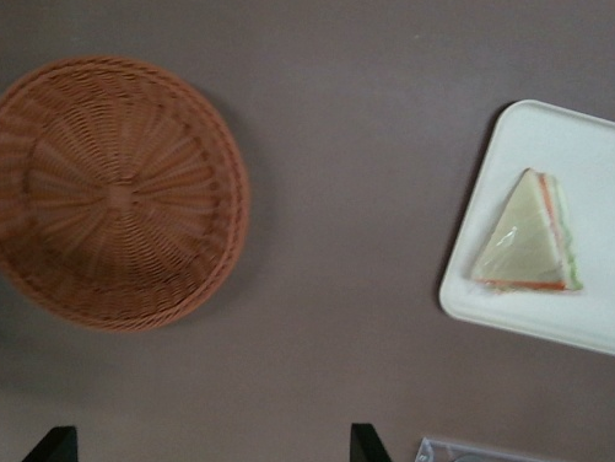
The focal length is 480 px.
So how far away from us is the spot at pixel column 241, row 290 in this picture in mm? 574 millimetres
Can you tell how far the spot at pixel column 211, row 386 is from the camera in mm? 596 millimetres
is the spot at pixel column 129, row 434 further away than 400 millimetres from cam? yes
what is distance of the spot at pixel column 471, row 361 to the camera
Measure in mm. 612 millimetres
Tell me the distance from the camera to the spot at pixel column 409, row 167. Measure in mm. 560 millimetres
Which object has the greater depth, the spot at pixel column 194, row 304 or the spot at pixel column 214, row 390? the spot at pixel column 214, row 390
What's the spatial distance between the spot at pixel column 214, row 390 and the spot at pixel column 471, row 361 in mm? 331 millimetres
